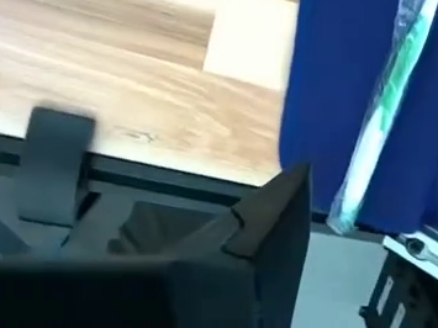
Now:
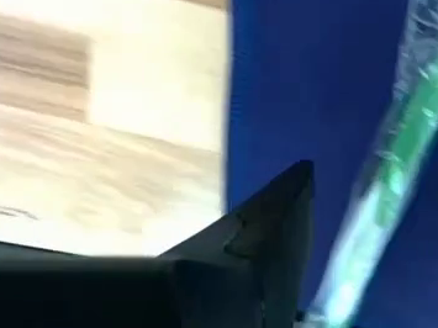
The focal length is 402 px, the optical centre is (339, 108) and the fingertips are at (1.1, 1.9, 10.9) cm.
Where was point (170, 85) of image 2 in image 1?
[259, 46]
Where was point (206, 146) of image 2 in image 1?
[275, 86]
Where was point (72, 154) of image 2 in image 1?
[189, 92]
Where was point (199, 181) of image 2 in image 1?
[267, 111]
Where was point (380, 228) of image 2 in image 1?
[382, 132]
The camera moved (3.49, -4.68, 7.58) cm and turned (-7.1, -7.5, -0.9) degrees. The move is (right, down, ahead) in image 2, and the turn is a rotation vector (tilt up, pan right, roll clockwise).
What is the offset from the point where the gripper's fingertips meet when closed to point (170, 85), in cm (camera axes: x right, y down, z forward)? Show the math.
Match in image 1: (259, 46)
Lens distortion: small
Without the rotation = (259, 46) rotated by (7.1, 7.5, 0.9) degrees = (313, -6)
Shift in x = 313 − 170 = 143 px
Pixels from centre = 313 − 339 = -26 px
Depth = (focal length × move right − pixels from centre × move ahead) / shift = (402 × 3.49 − (-26) × 7.58) / 143 = (1402.98 − (-197.08)) / 143 = 1600.06 / 143 = 11.2 cm
Right of the camera = (x − centre x) × depth / focal length = (170 − 339) × 11.2 / 402 = -4.7 cm
Down from the camera = (y − centre y) × depth / focal length = (85 − 108) × 11.2 / 402 = -0.6 cm
Offset = (right, down, depth) − fingertips = (-4.7, -0.6, 11.2) − (1.1, 1.9, 10.9) = (-5.8, -2.5, 0.3) cm
Between the fingers? no
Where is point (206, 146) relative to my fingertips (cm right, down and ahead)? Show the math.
Match in image 1: (275, 86)
Lens distortion: small
Without the rotation = (275, 86) rotated by (7.1, 7.5, 0.9) degrees = (328, 35)
Shift in x = 328 − 206 = 122 px
Pixels from centre = 328 − 339 = -11 px
Depth = (focal length × move right − pixels from centre × move ahead) / shift = (402 × 3.49 − (-11) × 7.58) / 122 = (1402.98 − (-83.38)) / 122 = 1486.36 / 122 = 12.2 cm
Right of the camera = (x − centre x) × depth / focal length = (206 − 339) × 12.2 / 402 = -4.0 cm
Down from the camera = (y − centre y) × depth / focal length = (146 − 108) × 12.2 / 402 = 1.2 cm
Offset = (right, down, depth) − fingertips = (-4.0, 1.2, 12.2) − (1.1, 1.9, 10.9) = (-5.1, -0.7, 1.3) cm
Between the fingers? no
